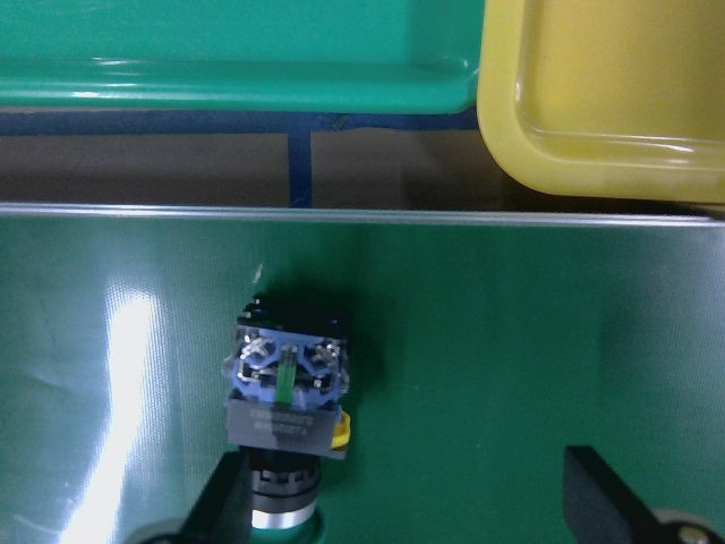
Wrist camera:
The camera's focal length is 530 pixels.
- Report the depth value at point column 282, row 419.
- Roughly 16.9 cm
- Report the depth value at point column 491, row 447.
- Roughly 18.6 cm
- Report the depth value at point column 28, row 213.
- Roughly 16.7 cm
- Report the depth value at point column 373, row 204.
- Roughly 23.6 cm
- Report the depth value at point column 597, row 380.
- Roughly 18.1 cm
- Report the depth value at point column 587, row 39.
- Roughly 21.9 cm
